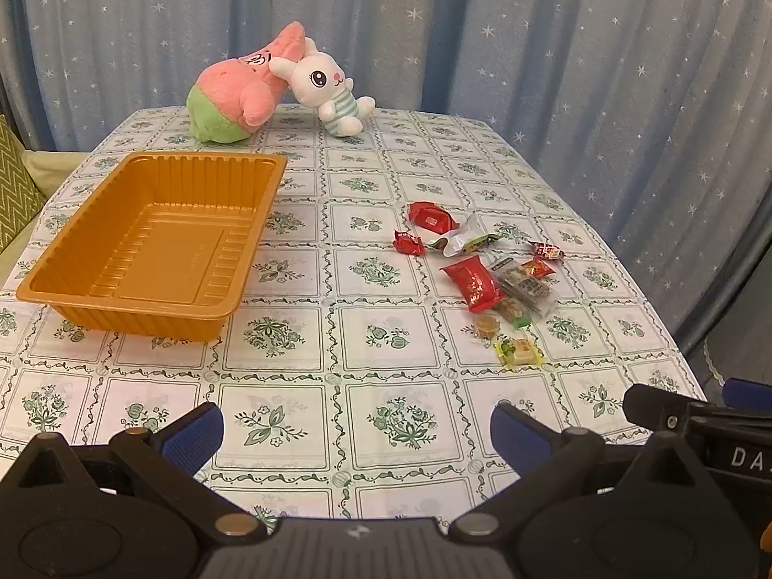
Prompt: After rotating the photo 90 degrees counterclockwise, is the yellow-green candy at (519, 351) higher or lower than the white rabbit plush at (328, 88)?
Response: Higher

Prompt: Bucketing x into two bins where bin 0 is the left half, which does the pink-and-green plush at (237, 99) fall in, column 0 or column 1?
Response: Column 0

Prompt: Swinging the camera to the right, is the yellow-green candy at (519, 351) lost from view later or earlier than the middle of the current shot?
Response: Later

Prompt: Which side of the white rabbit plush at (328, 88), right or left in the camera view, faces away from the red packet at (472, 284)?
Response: Left

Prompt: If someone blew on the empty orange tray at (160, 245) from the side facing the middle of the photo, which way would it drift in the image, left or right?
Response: Left

